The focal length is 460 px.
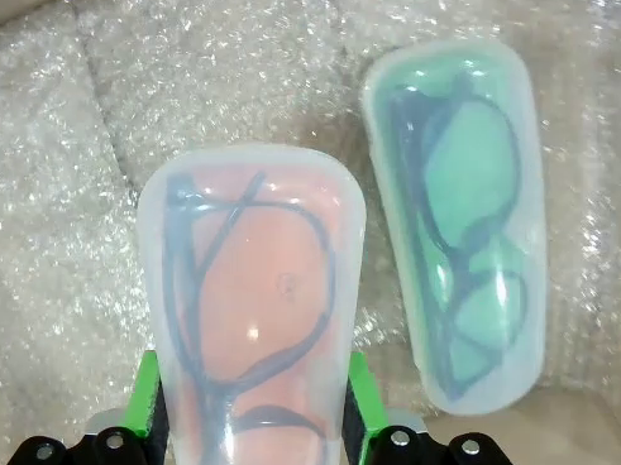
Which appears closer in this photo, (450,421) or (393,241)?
(393,241)

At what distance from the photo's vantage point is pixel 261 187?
11.7cm

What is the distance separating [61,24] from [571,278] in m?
0.258

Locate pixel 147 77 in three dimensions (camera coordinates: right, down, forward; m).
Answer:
(-0.062, -0.061, 0.163)

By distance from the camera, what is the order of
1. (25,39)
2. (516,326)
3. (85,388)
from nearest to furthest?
1. (25,39)
2. (516,326)
3. (85,388)

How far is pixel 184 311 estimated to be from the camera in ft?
0.390

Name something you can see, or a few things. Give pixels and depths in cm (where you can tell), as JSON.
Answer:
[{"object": "mint green translucent eyeglass case", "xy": [457, 221], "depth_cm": 16.6}, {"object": "clear bubble wrap sheet", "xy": [34, 187]}]

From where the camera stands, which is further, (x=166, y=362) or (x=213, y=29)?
(x=213, y=29)

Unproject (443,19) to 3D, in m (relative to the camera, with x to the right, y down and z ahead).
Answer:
(0.051, -0.082, 0.157)

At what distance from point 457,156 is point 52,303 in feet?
0.653

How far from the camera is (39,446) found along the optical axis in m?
0.085

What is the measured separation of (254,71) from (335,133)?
3.9cm

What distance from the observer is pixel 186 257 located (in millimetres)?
117

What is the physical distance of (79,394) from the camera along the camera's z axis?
228 mm

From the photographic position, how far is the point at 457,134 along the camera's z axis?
0.512 feet

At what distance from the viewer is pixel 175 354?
120 mm

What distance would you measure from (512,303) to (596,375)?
100 millimetres

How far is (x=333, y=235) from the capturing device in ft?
0.397
